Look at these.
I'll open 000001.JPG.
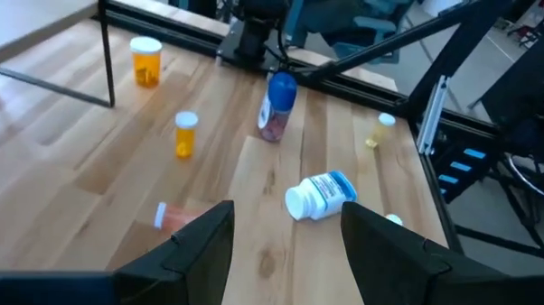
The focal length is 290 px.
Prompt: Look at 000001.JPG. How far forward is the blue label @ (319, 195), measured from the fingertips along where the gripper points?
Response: 232 millimeters

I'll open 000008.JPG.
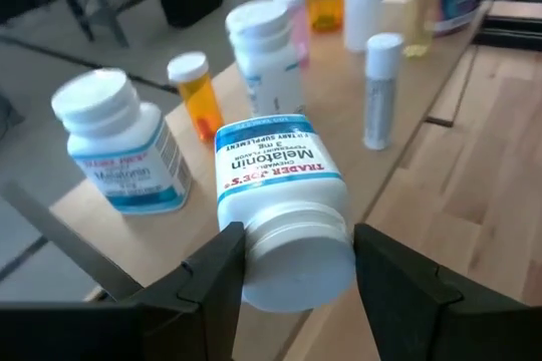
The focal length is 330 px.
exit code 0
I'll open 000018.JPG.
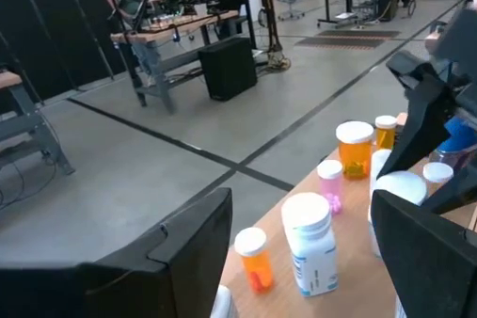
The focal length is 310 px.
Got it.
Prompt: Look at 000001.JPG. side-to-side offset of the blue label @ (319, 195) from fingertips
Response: 54 millimeters to the right

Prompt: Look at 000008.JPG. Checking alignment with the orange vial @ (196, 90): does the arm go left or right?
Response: Left

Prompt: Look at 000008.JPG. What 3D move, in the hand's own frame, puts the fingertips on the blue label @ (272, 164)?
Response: 11 millimeters to the left, 22 millimeters up, 15 millimeters forward

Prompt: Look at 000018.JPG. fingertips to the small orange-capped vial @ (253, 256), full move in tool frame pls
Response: 33 millimeters to the left, 113 millimeters down, 111 millimeters forward

